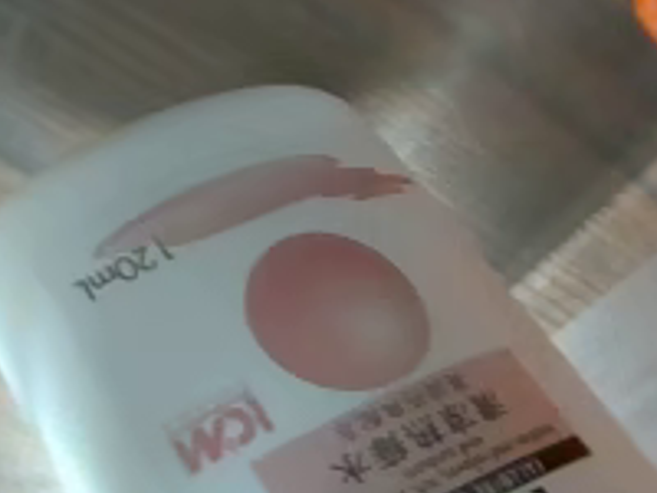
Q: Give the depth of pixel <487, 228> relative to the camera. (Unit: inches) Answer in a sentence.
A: The camera is 7.4 in from pixel <487, 228>.
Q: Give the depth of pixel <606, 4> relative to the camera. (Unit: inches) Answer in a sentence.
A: The camera is 6.6 in from pixel <606, 4>.
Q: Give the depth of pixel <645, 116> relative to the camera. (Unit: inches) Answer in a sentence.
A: The camera is 7.1 in from pixel <645, 116>.
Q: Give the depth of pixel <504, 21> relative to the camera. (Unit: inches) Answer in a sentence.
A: The camera is 6.6 in from pixel <504, 21>.
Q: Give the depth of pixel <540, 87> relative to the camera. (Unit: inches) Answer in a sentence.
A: The camera is 6.8 in from pixel <540, 87>.
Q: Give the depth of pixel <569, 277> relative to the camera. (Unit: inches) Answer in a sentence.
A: The camera is 7.7 in from pixel <569, 277>.
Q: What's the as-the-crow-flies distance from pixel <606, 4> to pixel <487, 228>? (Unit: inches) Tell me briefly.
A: Just about 1.5 in.
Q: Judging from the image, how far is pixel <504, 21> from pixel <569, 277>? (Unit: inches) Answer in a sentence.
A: I'd say 2.0 in.
